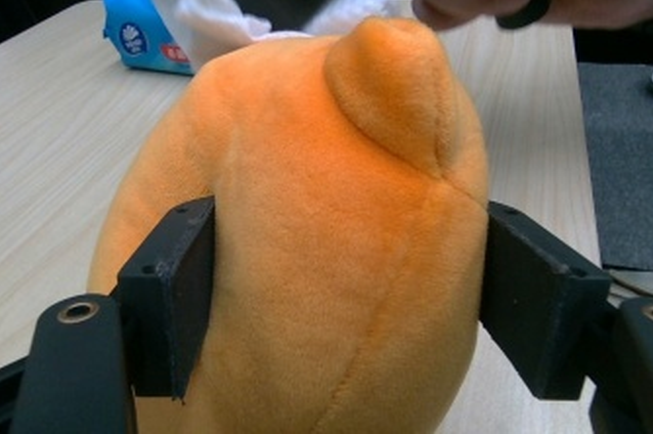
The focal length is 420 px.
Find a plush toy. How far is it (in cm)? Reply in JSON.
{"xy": [319, 128], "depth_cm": 7.9}
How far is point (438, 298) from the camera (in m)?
0.07
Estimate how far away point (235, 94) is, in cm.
9.4
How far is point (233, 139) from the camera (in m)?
0.09
